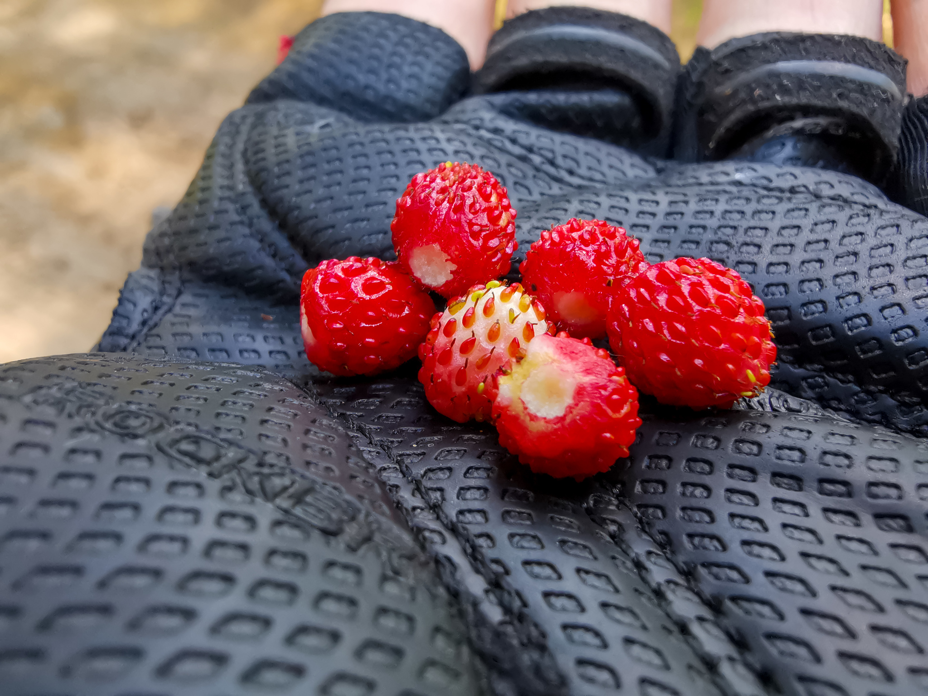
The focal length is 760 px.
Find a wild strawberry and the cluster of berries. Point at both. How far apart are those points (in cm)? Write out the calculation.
Wild strawberry: at (692, 334), depth: about 6.3 cm
Cluster of berries: at (523, 337), depth: about 6.6 cm
Difference in the image plane: about 1.4 cm
Depth difference = 6.6 - 6.3 = 0.3 cm
Total distance = sqrt(difference in the image plane^2 + depth difference^2) = sqrt(1.4^2 + 0.3^2) = 1.4 cm
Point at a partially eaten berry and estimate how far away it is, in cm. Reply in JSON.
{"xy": [565, 408], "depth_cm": 5.9}
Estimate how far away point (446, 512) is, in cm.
5.9
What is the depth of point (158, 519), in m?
0.048
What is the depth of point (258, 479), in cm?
5.2
